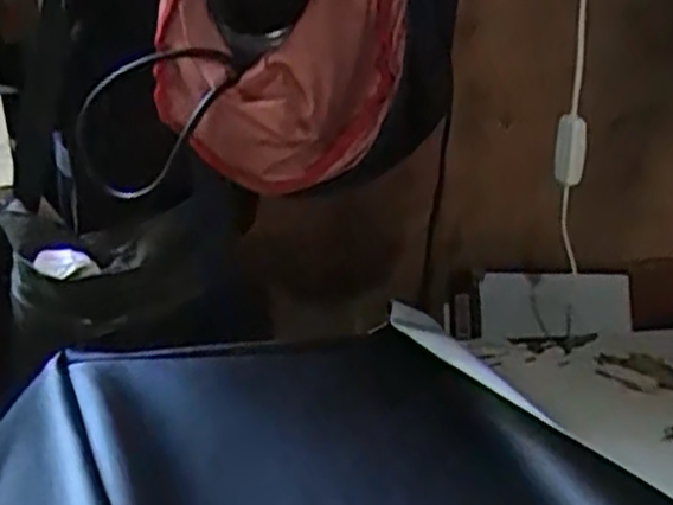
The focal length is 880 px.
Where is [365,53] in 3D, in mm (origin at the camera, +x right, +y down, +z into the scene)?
(21, -145, 639)

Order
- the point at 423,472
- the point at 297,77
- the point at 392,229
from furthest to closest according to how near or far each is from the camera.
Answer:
1. the point at 392,229
2. the point at 297,77
3. the point at 423,472

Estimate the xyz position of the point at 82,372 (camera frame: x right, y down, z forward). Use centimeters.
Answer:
(-15.8, 7.5, 55.1)

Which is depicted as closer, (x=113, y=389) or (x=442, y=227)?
(x=113, y=389)

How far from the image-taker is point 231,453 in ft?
1.66

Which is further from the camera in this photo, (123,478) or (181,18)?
(181,18)

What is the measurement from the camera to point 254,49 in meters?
0.62

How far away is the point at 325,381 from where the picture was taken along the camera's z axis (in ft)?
1.93

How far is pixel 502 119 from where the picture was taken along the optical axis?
0.99 m

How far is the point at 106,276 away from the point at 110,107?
0.14 meters

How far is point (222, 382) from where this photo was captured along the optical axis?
58.0cm

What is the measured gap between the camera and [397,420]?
0.55 meters

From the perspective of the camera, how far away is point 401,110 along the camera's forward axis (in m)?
0.77

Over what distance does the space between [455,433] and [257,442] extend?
118 millimetres

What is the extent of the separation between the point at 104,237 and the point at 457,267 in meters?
0.43

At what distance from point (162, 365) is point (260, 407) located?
0.240 feet

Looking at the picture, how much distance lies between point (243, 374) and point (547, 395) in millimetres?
216

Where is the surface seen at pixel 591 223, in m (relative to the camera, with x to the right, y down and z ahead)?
(0.326, -0.037, 1.107)

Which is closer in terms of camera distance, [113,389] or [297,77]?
[113,389]

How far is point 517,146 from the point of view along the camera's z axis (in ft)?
3.38

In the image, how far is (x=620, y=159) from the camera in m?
1.08

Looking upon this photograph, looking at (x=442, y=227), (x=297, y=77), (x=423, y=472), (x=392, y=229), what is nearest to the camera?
(x=423, y=472)

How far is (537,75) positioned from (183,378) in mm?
589
